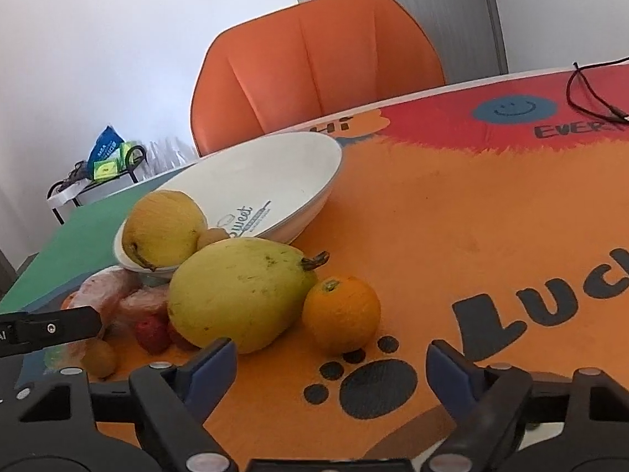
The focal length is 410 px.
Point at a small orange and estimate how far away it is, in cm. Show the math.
Position in the image: (341, 309)
Edges: (321, 281), (364, 345)
Apparent size = sqrt((364 - 321)^2 + (345 - 281)^2) = 77 px
Actual size ≈ 3.7 cm
Distance from the camera = focal length * actual size / apparent size = 410 * 3.7 / 77 = 19.7 cm
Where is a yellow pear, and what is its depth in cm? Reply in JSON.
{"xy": [163, 227], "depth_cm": 26.7}
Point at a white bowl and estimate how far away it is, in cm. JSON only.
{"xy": [264, 186], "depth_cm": 37.3}
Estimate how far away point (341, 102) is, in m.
0.748
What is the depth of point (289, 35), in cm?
72.5
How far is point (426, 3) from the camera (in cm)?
160.3
